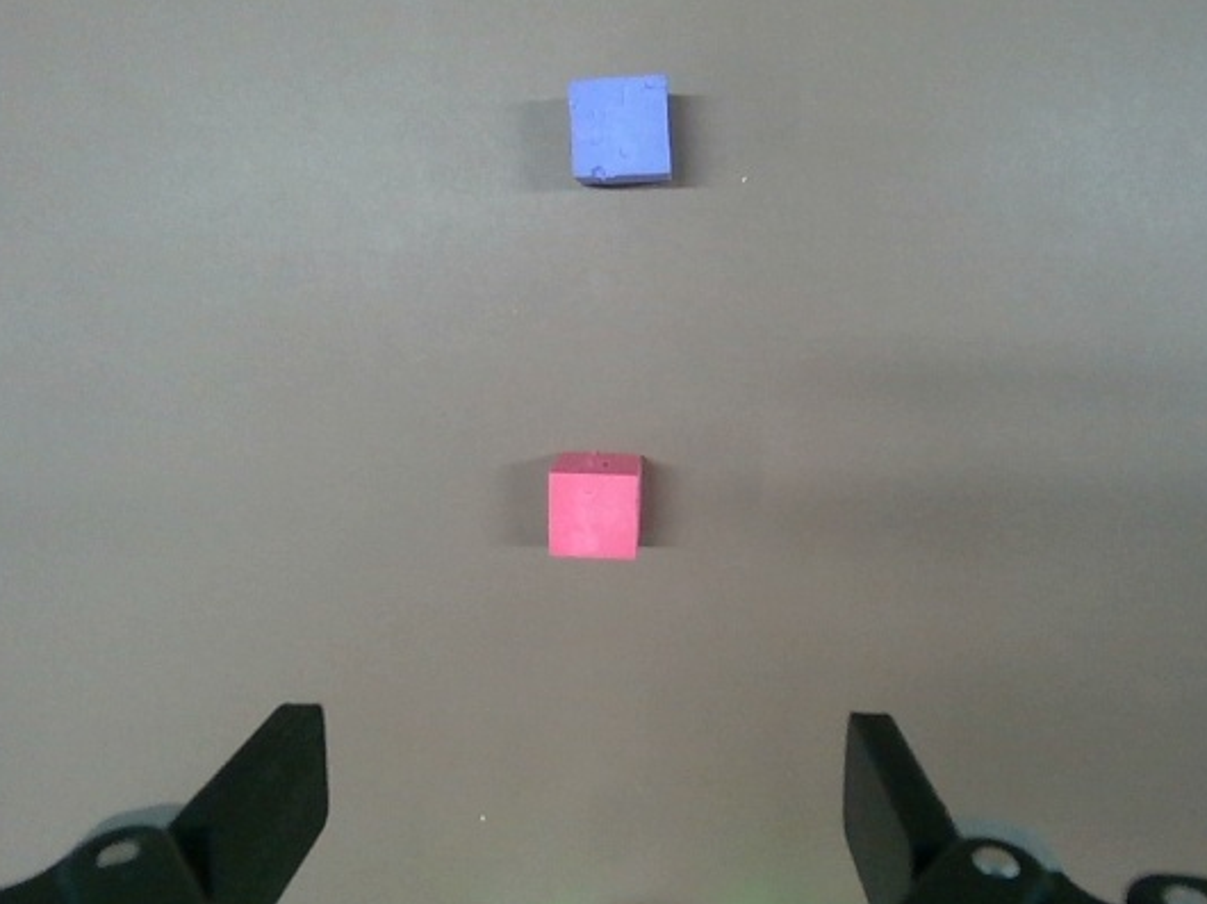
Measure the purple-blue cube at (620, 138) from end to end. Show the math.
Real size ~ 6.3 cm
Opposite edges: (618, 79), (622, 184)
Size in pixels = sqrt((622 - 618)**2 + (184 - 79)**2) = 105 px
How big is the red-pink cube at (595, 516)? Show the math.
Real size ~ 7.1 cm
Opposite edges: (595, 454), (595, 556)
Size in pixels = 556 - 454 = 102 px
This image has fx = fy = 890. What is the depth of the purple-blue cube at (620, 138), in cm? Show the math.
Depth = focal length * real size / size in pixels = 890 * 6.3 / 105 = 53.4 cm
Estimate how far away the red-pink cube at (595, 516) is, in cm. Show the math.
Depth = focal length * real size / size in pixels = 890 * 7.1 / 102 = 62.0 cm
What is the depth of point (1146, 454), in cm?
63.4
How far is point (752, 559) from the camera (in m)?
0.66
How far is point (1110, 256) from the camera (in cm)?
61.0
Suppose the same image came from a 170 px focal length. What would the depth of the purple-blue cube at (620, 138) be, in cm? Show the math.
Depth = focal length * real size / size in pixels = 170 * 6.3 / 105 = 10.2 cm
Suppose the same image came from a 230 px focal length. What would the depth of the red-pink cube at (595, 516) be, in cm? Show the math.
Depth = focal length * real size / size in pixels = 230 * 7.1 / 102 = 16.0 cm
